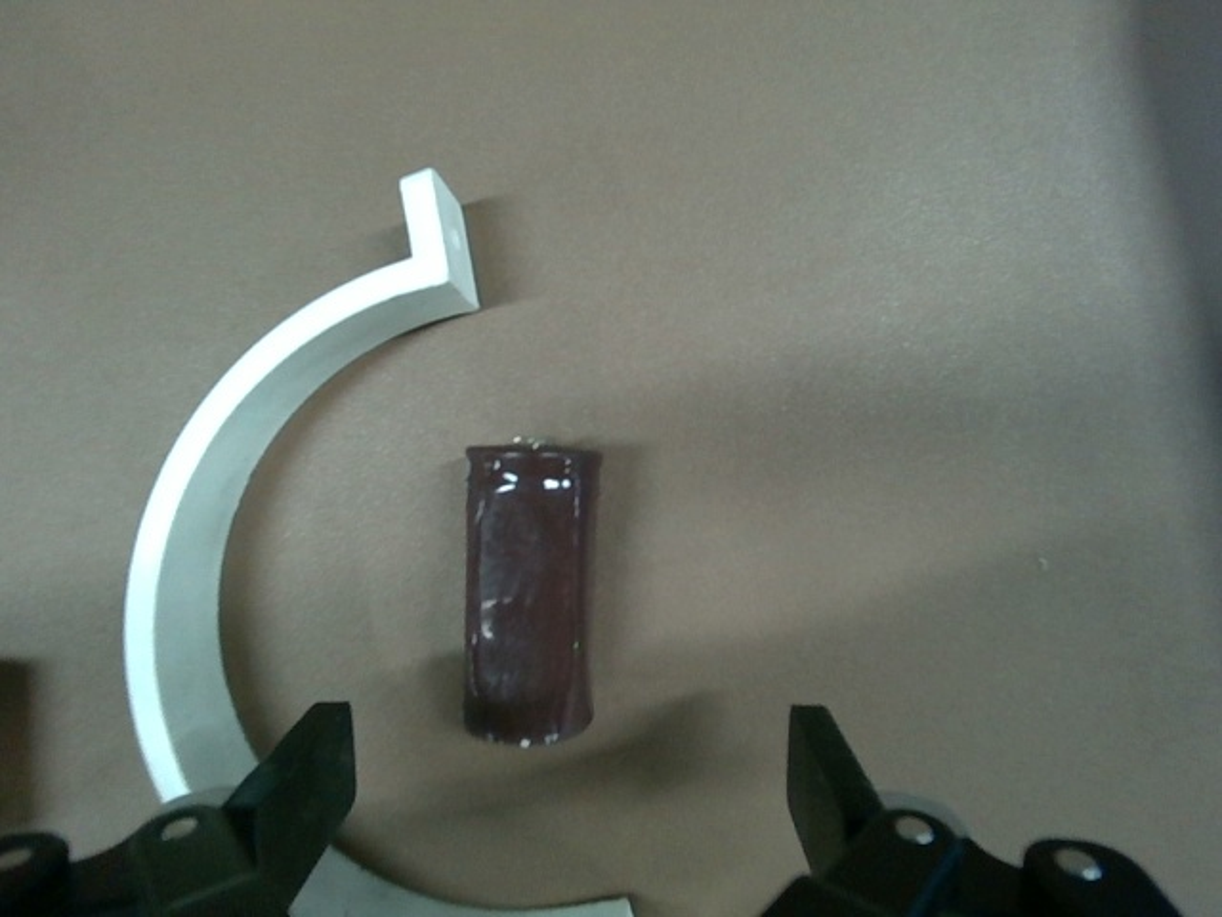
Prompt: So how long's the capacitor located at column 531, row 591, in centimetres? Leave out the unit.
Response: 6.4

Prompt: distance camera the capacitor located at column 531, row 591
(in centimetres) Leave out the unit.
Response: 15.8

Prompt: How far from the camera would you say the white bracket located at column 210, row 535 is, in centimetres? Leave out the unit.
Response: 17.0

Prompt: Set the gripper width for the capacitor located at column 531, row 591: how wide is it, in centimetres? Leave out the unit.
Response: 2.6

